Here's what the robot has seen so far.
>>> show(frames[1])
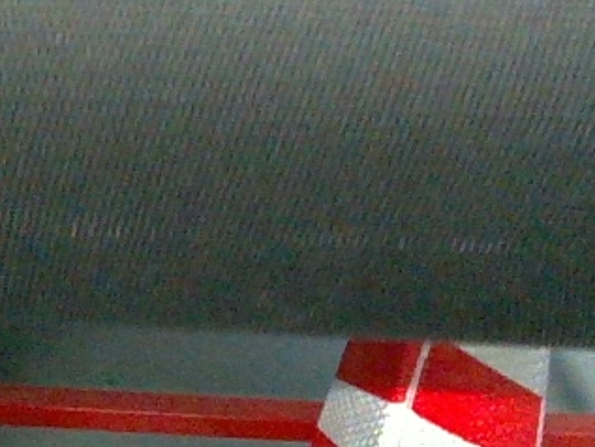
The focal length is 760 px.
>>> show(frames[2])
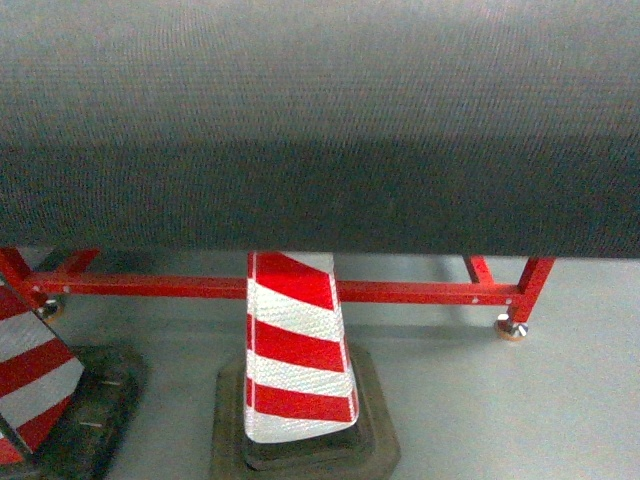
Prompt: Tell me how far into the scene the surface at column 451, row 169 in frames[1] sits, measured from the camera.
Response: 0.135 metres.

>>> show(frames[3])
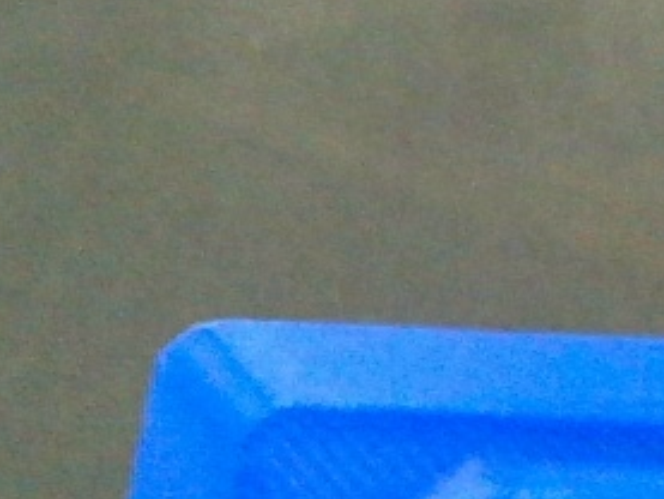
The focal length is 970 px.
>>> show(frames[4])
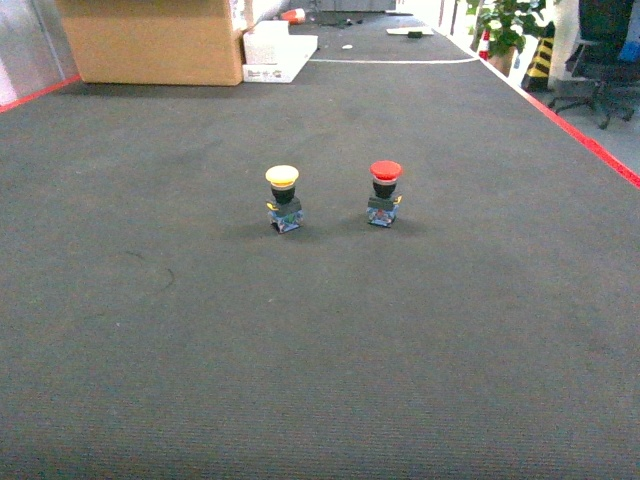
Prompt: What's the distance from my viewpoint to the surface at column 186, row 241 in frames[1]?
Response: 0.134 metres.

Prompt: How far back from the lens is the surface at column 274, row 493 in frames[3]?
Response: 0.072 metres.

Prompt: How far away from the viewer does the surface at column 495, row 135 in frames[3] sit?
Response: 0.547 metres.

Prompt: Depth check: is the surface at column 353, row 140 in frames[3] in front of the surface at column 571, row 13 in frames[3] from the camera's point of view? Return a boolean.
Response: True

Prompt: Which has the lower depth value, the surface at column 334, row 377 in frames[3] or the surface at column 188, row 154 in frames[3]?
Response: The surface at column 334, row 377 in frames[3].

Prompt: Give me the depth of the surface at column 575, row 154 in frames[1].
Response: 0.136 metres.

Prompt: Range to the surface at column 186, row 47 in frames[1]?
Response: 0.134 metres.

